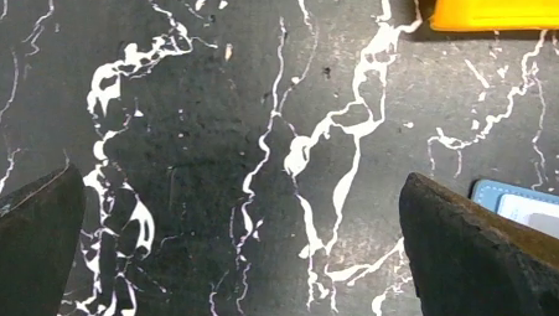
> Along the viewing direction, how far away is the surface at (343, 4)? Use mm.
267
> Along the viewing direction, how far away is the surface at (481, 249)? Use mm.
103
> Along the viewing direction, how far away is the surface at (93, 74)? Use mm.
273
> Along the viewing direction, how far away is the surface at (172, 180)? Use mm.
277
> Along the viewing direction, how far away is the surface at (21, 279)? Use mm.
110
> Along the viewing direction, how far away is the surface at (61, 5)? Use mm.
270
